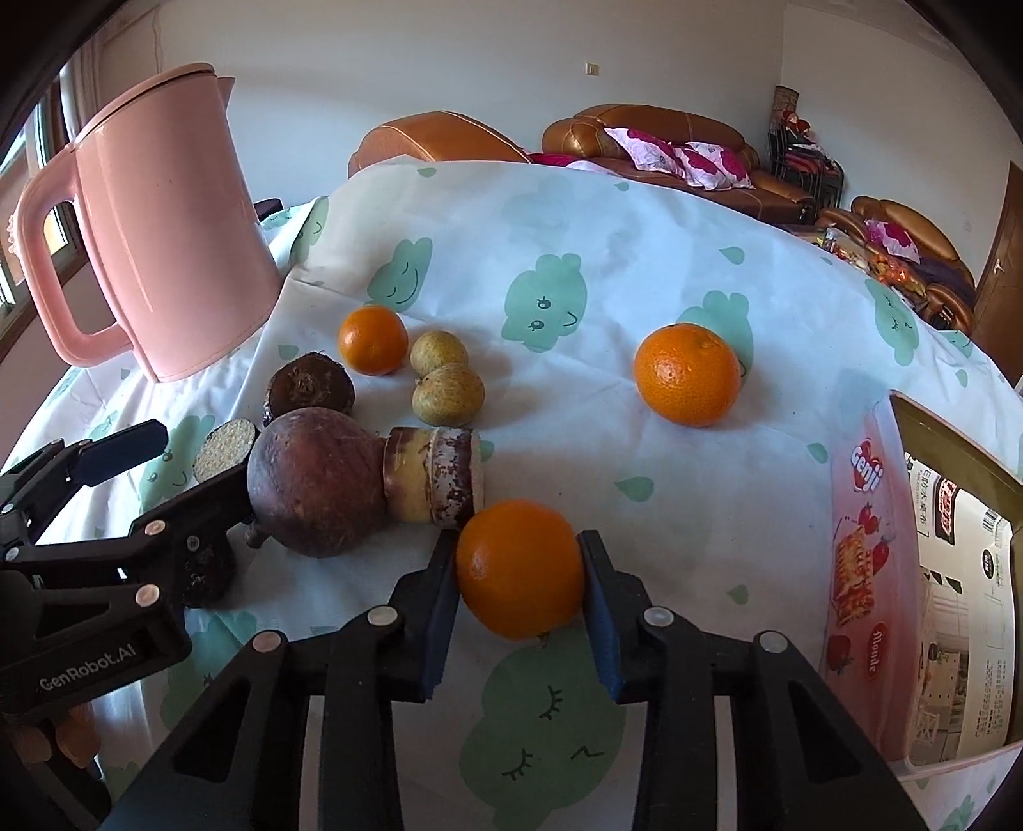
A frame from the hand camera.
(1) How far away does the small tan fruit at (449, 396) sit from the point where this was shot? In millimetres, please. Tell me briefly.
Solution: 149 millimeters, roughly.
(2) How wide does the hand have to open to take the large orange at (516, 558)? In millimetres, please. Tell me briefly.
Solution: Probably around 33 millimeters.
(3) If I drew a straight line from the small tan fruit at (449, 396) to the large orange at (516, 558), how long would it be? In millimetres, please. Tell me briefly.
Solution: 76 millimeters
